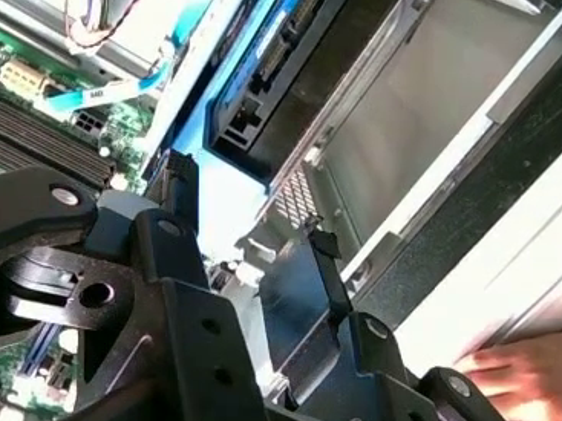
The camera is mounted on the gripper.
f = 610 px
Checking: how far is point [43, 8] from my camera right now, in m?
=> 0.313 m
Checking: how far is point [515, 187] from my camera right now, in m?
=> 0.192 m
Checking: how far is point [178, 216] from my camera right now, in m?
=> 0.120 m
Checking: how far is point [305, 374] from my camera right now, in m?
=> 0.125 m
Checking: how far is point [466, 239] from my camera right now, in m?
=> 0.199 m
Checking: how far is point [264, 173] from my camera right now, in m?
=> 0.160 m
